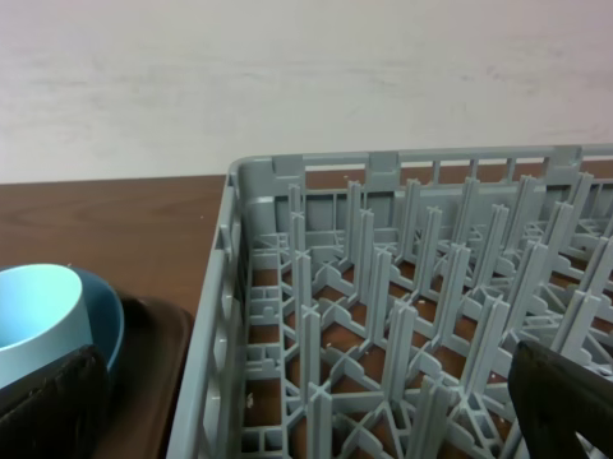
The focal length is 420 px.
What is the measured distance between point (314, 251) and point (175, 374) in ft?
0.562

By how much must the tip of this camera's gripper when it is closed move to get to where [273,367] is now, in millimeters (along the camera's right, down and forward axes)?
(-21, 62, 193)

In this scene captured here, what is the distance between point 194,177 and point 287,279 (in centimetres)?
29.4

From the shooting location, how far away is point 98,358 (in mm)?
92

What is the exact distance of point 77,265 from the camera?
16.51 inches

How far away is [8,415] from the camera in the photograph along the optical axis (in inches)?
2.50

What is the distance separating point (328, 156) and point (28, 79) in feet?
1.392

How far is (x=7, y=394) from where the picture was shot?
0.220 feet

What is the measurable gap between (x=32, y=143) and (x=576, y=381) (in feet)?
2.213

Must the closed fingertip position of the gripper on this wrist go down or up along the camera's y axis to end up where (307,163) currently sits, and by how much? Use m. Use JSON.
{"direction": "up", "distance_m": 0.099}

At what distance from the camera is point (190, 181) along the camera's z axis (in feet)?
1.951

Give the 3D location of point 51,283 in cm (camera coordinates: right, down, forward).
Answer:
(-16.4, 3.5, 26.3)

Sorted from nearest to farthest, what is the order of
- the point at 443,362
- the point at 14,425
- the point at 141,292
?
the point at 14,425 → the point at 443,362 → the point at 141,292

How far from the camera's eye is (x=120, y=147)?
0.583 metres

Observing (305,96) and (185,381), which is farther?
(305,96)

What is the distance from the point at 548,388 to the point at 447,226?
369 mm

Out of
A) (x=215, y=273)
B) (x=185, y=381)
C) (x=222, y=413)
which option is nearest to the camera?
(x=185, y=381)

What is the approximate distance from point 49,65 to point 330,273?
0.458 metres

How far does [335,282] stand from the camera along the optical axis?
36.7 cm

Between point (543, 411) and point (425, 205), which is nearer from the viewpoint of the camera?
point (543, 411)

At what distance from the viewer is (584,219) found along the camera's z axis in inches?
17.74

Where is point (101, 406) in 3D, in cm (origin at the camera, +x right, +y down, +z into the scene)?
(-4.6, 4.0, 9.2)

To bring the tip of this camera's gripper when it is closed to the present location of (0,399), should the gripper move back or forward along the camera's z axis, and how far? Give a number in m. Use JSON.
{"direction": "back", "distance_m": 0.029}

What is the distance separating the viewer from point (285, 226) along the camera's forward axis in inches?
16.93

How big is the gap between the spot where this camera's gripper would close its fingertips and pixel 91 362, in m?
0.045

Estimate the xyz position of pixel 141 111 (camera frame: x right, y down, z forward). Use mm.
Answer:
(-226, -162, 560)

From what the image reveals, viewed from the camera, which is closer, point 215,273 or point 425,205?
point 215,273
